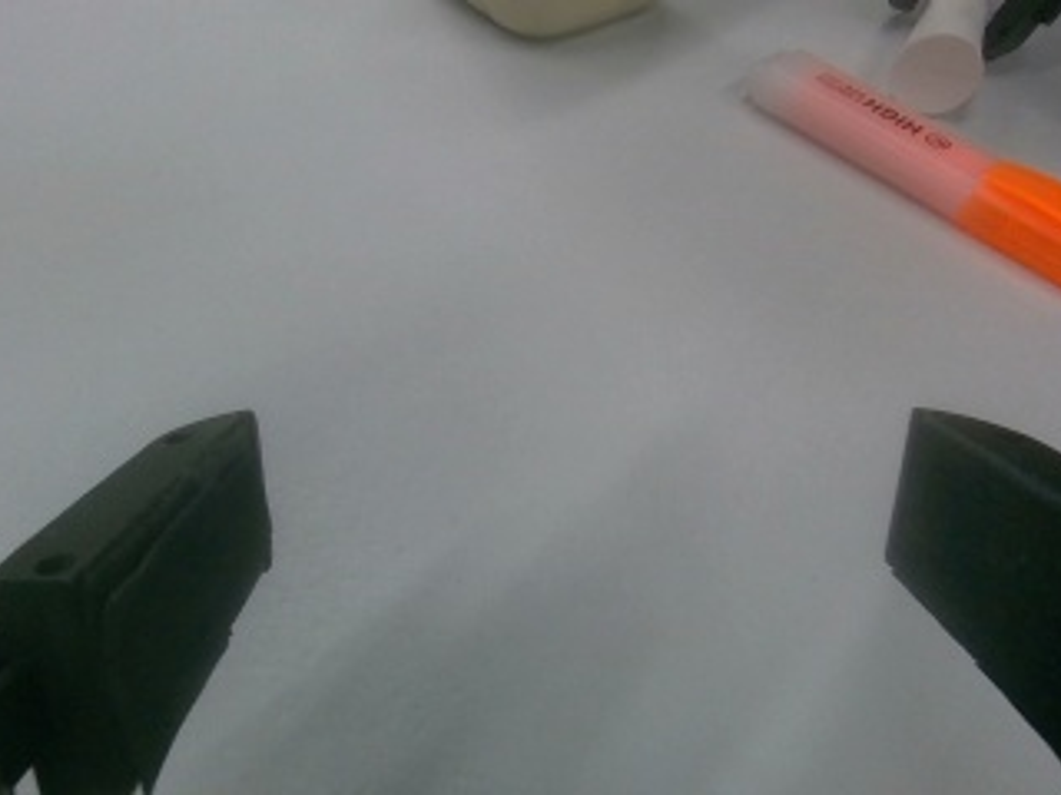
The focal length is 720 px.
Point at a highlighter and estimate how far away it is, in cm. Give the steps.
Pixel: (1042, 223)
Endpoints: (918, 200), (955, 137)
Size in the image = sqrt((955 - 918)^2 + (200 - 137)^2) = 73 px
Real size ≈ 2.1 cm
Depth = focal length * real size / size in the image = 720 * 2.1 / 73 = 20.7 cm
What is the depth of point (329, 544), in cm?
14.2
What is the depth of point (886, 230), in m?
0.208
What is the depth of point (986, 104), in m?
0.252
